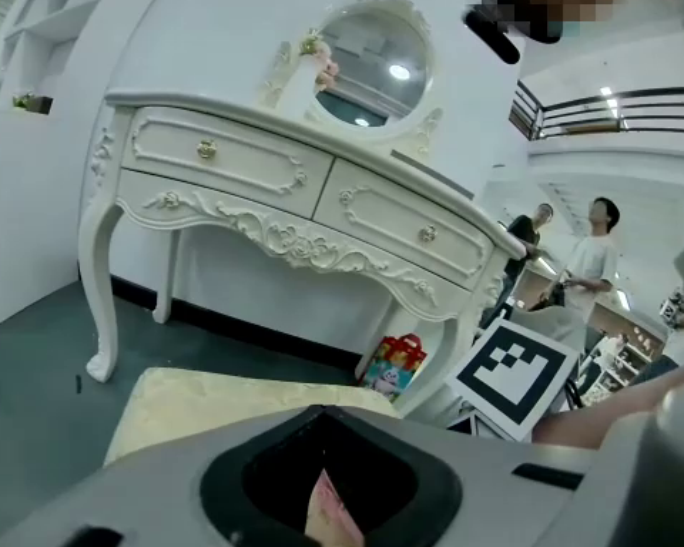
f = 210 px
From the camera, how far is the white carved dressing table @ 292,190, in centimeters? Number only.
35.4
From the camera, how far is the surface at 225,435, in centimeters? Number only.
6.3
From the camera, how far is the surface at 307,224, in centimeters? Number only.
37.4
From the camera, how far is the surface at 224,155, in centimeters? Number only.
30.4
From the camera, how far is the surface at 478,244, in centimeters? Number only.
40.5
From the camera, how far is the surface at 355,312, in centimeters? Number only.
91.0
